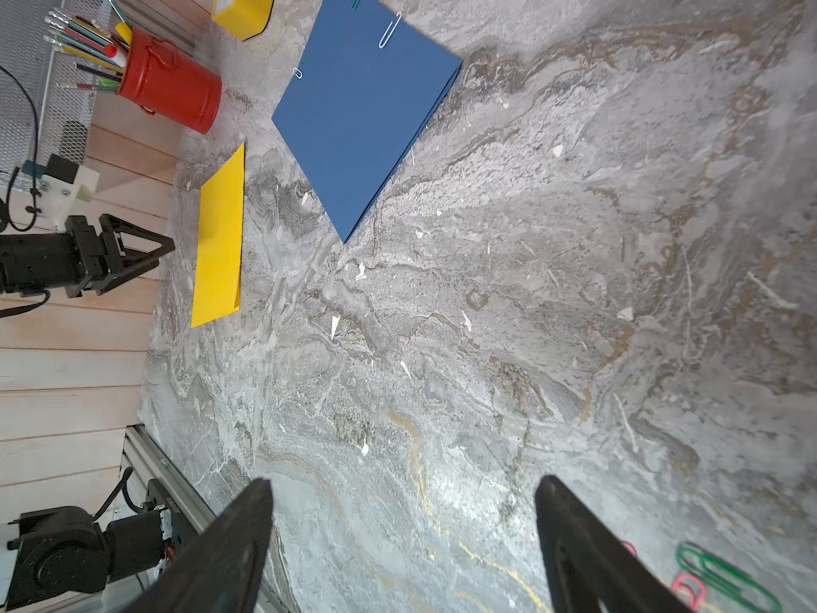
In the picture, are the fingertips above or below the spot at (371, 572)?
above

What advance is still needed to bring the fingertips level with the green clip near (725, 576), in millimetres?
9 mm

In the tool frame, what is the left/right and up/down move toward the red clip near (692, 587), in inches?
right by 4.3 in, down by 2.5 in

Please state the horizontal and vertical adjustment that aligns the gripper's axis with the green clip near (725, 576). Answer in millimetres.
right by 117 mm, down by 53 mm

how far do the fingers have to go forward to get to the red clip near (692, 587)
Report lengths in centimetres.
1.0 cm

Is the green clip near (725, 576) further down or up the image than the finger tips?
down

